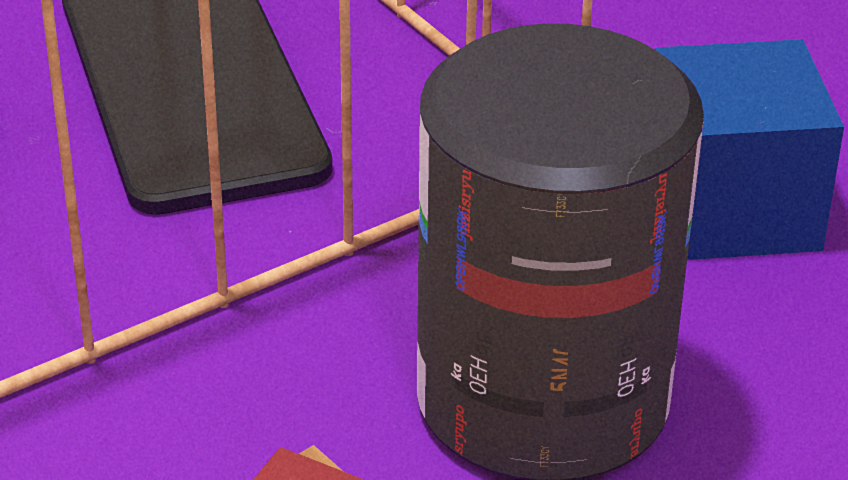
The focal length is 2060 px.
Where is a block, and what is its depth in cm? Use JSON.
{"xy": [761, 148], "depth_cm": 63.2}
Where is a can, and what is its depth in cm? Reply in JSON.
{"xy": [553, 247], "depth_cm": 52.2}
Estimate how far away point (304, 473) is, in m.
0.508
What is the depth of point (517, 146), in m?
0.518
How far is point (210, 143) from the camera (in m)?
0.597
